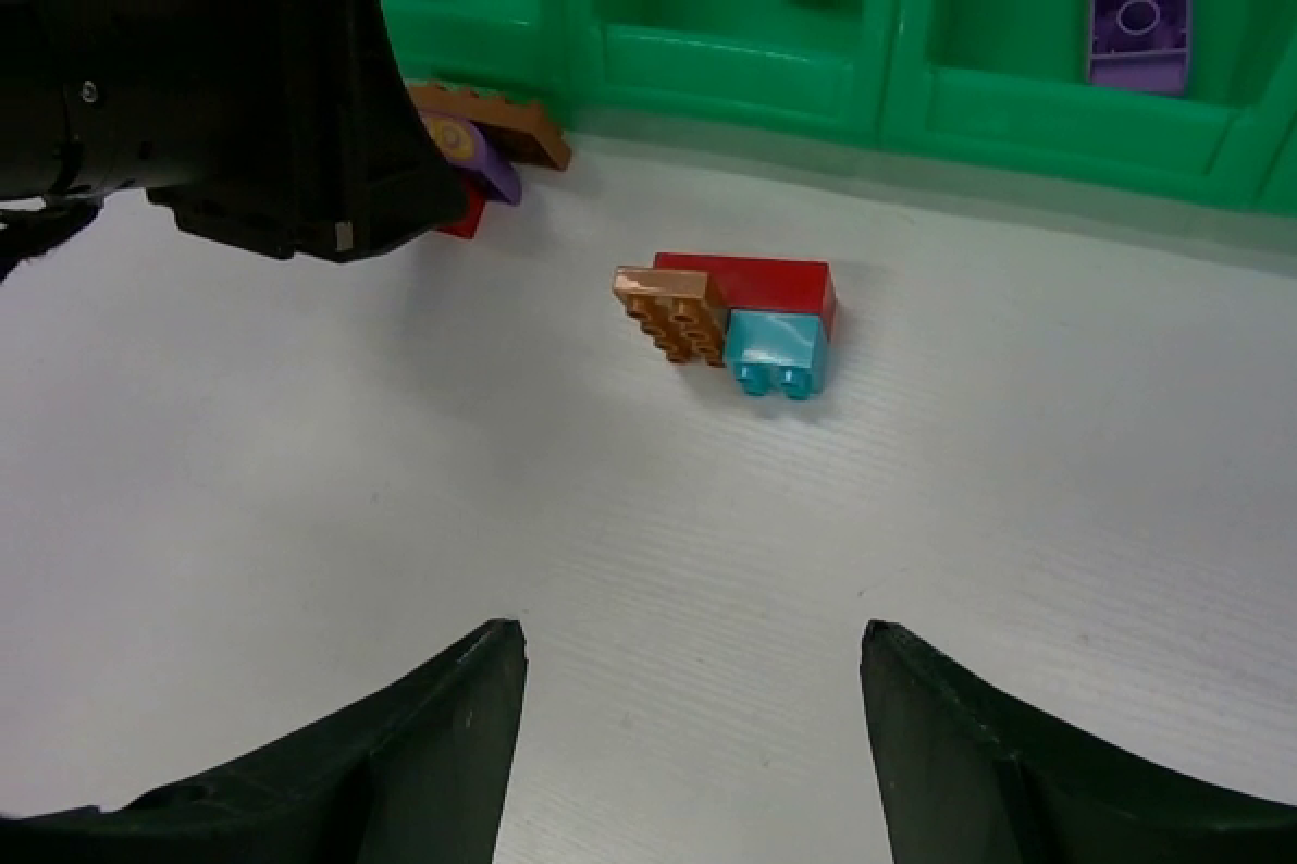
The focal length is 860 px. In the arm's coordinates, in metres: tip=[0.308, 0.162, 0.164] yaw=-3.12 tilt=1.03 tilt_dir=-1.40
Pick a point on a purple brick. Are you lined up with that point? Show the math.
Purple brick: pixel (1137, 40)
Spot straight below the gripper: (806, 648)
Error right in the image: about 0.120 m
Error up in the image: about 0.202 m
Image right, in the arm's axes = (cos(yaw), sin(yaw)) = (cos(-3.12), sin(-3.12)) = (-1.000, -0.022)
Image up, in the arm's axes = (-sin(yaw), cos(yaw)) = (0.022, -1.000)
Move = error right * image right + error up * image up = 0.120 * (-1.000, -0.022) + 0.202 * (0.022, -1.000) = (-0.116, -0.205) m
New position = tip + move = (0.308, 0.162) + (-0.116, -0.205) = (0.192, -0.043) m
Distance to move = sqrt((-0.116)^2 + (-0.205)^2) = 0.236 m
Lined up (within 0.02 m)? 0.236 >= 0.02, so no
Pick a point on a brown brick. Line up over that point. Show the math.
Brown brick: pixel (671, 316)
Spot straight below the gripper: (806, 648)
Error right in the image: about -0.035 m
Error up in the image: about 0.108 m
Image right, in the arm's axes = (cos(yaw), sin(yaw)) = (cos(-3.12), sin(-3.12)) = (-1.000, -0.022)
Image up, in the arm's axes = (-sin(yaw), cos(yaw)) = (0.022, -1.000)
Move = error right * image right + error up * image up = -0.035 * (-1.000, -0.022) + 0.108 * (0.022, -1.000) = (0.037, -0.107) m
New position = tip + move = (0.308, 0.162) + (0.037, -0.107) = (0.345, 0.055) m
Distance to move = sqrt(0.037^2 + (-0.107)^2) = 0.113 m
Already lined up (within 0.02 m)? 0.113 >= 0.02, so no
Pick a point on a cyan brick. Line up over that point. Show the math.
Cyan brick: pixel (780, 353)
Spot straight below the gripper: (806, 648)
Error right in the image: about -0.002 m
Error up in the image: about 0.099 m
Image right, in the arm's axes = (cos(yaw), sin(yaw)) = (cos(-3.12), sin(-3.12)) = (-1.000, -0.022)
Image up, in the arm's axes = (-sin(yaw), cos(yaw)) = (0.022, -1.000)
Move = error right * image right + error up * image up = -0.002 * (-1.000, -0.022) + 0.099 * (0.022, -1.000) = (0.004, -0.099) m
New position = tip + move = (0.308, 0.162) + (0.004, -0.099) = (0.312, 0.063) m
Distance to move = sqrt(0.004^2 + (-0.099)^2) = 0.099 m
Already lined up (within 0.02 m)? 0.099 >= 0.02, so no
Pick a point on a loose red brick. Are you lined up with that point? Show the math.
Loose red brick: pixel (762, 284)
Spot straight below the gripper: (806, 648)
Error right in the image: about -0.007 m
Error up in the image: about 0.124 m
Image right, in the arm's axes = (cos(yaw), sin(yaw)) = (cos(-3.12), sin(-3.12)) = (-1.000, -0.022)
Image up, in the arm's axes = (-sin(yaw), cos(yaw)) = (0.022, -1.000)
Move = error right * image right + error up * image up = -0.007 * (-1.000, -0.022) + 0.124 * (0.022, -1.000) = (0.010, -0.124) m
New position = tip + move = (0.308, 0.162) + (0.010, -0.124) = (0.318, 0.038) m
Distance to move = sqrt(0.010^2 + (-0.124)^2) = 0.124 m
Lined up (within 0.02 m)? 0.124 >= 0.02, so no
